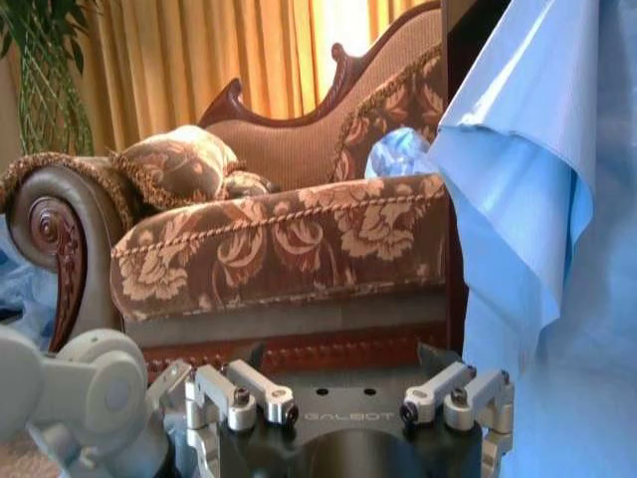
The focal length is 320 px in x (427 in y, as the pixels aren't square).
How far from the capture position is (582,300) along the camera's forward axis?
7.36 inches

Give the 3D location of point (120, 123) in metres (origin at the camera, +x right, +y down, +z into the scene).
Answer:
(-1.558, -0.705, 2.499)

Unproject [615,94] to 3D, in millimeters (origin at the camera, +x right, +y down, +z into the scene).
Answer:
(143, -55, 156)

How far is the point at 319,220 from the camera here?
0.85 metres

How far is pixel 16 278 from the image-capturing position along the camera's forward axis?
1.25 m

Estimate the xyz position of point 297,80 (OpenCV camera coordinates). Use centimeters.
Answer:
(-17.3, -88.8, 232.1)

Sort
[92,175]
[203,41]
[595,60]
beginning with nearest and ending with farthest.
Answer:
[595,60]
[92,175]
[203,41]

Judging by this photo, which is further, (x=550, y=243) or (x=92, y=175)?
(x=92, y=175)

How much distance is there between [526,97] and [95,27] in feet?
9.97

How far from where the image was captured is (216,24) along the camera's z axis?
7.562ft

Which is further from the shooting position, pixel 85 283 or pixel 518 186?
pixel 85 283

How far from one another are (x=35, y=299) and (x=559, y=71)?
1631 mm

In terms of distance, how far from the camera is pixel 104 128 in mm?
2521

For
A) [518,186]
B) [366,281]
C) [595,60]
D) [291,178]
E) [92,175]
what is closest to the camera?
[595,60]

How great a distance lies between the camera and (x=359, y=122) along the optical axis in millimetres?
1430

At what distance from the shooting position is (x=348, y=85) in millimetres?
1751

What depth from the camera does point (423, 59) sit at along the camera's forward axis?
1445 millimetres

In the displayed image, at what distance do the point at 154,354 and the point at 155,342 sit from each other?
27mm

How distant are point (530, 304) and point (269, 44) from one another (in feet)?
7.97

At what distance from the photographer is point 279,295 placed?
0.86 meters

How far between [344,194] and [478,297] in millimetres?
610

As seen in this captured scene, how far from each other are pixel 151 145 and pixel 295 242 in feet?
1.90

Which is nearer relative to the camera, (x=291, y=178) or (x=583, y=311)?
(x=583, y=311)
